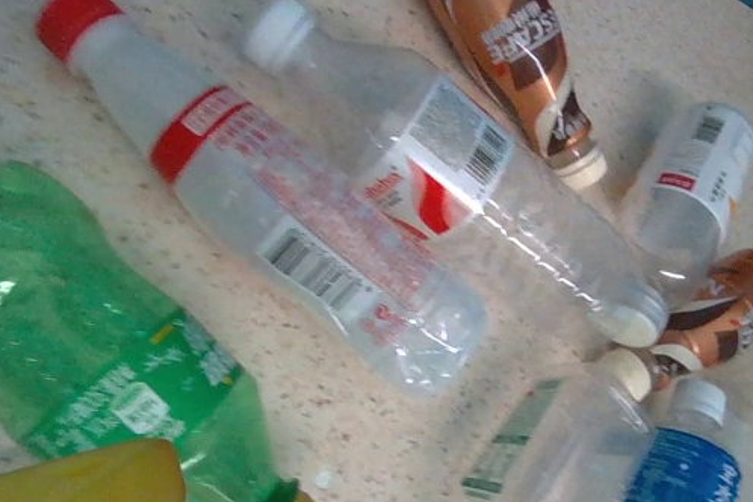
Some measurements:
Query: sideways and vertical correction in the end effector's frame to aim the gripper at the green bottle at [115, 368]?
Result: 103 mm to the left and 32 mm down
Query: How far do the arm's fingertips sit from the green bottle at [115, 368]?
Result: 126 mm
